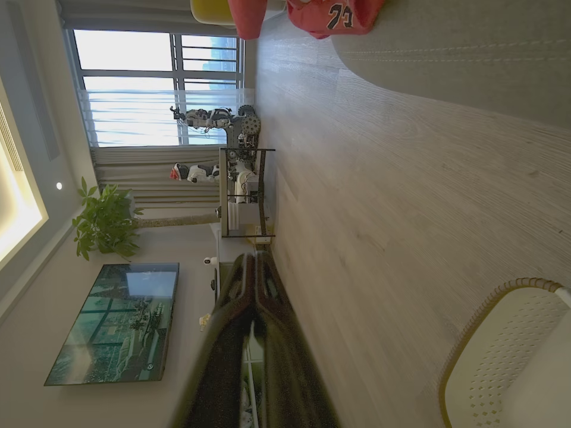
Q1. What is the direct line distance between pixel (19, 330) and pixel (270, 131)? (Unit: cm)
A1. 277.7 cm

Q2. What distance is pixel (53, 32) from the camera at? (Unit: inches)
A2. 106.8 in

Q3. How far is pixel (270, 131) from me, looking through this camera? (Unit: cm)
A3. 263.9 cm

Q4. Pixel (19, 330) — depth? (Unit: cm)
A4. 222.5 cm

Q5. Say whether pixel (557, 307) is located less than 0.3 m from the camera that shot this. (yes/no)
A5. no

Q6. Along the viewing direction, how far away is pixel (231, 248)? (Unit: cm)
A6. 247.8 cm

